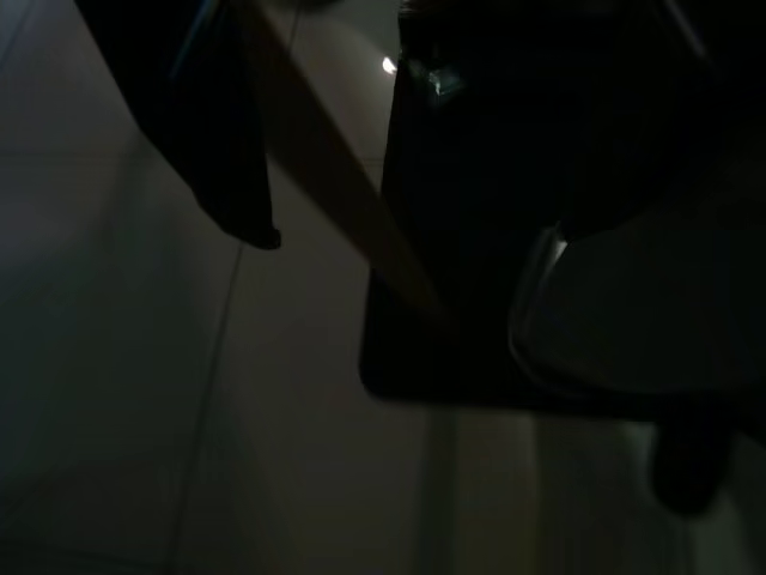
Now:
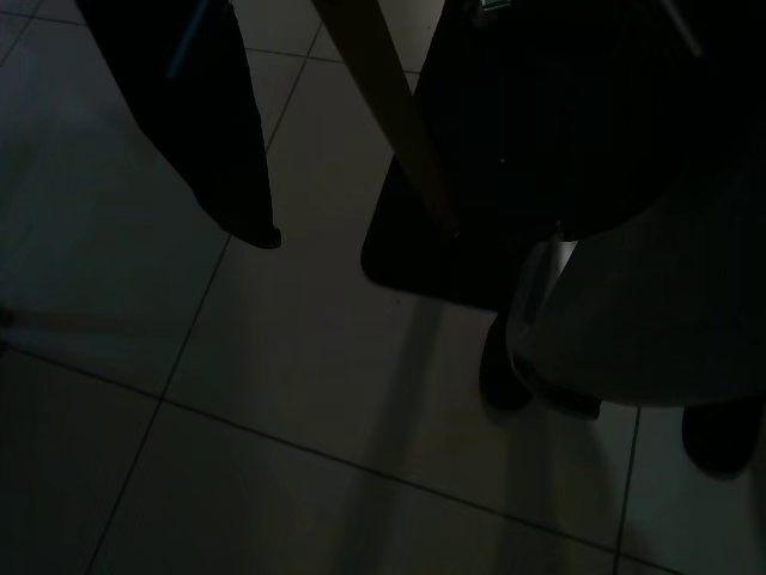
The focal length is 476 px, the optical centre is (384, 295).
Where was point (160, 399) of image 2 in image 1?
[178, 535]
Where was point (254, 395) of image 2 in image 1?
[273, 520]
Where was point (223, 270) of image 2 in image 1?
[224, 389]
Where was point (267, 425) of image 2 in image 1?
[290, 552]
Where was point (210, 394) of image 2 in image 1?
[228, 524]
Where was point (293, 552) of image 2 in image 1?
out of view
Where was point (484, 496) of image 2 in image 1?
out of view
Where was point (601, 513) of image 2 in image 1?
out of view
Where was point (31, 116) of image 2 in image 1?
[15, 247]
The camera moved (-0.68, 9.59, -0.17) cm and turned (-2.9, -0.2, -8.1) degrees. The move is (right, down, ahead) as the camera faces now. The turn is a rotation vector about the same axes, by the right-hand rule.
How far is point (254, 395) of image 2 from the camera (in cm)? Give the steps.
Same point in image 1: (273, 520)
Lens distortion: small
Corrected for the turn = (273, 520) rotated by (2.9, 0.2, 8.1) degrees = (249, 474)
Shift in y = 474 - 395 = 79 px
Pixels from centre = 474 - 295 = 179 px
Depth = (focal length × move down - pixels from centre × move ahead) / shift = (476 × 9.59 - 179 × (-0.17)) / 79 = (4564.84 - (-30.43)) / 79 = 4595.27 / 79 = 58.2 cm
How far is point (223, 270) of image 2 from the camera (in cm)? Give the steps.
Same point in image 1: (224, 389)
Lens distortion: small
Corrected for the turn = (224, 389) rotated by (2.9, 0.2, 8.1) degrees = (217, 341)
Shift in y = 341 - 270 = 71 px
Pixels from centre = 341 - 295 = 46 px
Depth = (focal length × move down - pixels from centre × move ahead) / shift = (476 × 9.59 - 46 × (-0.17)) / 71 = (4564.84 - (-7.82)) / 71 = 4572.66 / 71 = 64.4 cm
